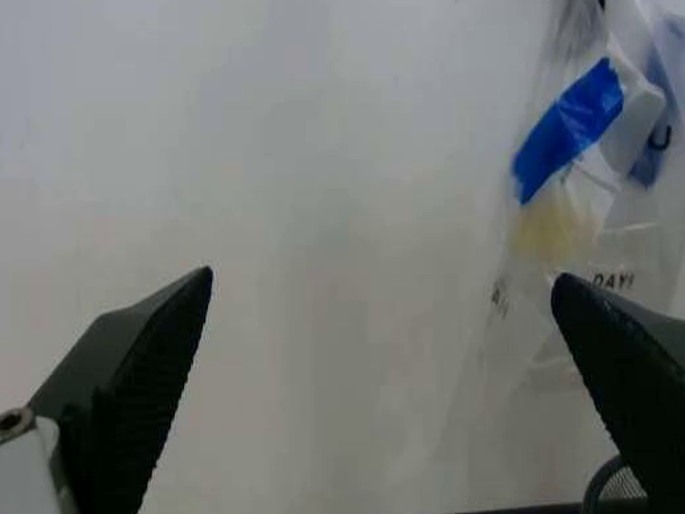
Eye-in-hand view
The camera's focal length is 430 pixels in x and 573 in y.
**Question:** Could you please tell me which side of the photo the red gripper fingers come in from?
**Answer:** The fingers are black, entering from both sides.

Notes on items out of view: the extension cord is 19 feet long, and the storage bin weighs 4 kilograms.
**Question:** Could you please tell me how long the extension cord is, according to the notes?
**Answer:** According to the notes, the extension cord is 19 feet long.

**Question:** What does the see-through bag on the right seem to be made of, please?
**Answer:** It seems to be made of thin, clear plastic.

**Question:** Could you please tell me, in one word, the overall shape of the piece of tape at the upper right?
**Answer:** Rectangular

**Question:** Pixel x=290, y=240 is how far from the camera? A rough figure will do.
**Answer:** approximately 519 millimetres

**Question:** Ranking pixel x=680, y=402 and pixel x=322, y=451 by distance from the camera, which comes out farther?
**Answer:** pixel x=322, y=451

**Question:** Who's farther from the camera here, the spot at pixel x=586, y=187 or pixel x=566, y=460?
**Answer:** pixel x=566, y=460

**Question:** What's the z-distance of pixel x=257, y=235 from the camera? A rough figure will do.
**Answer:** approximately 518 millimetres

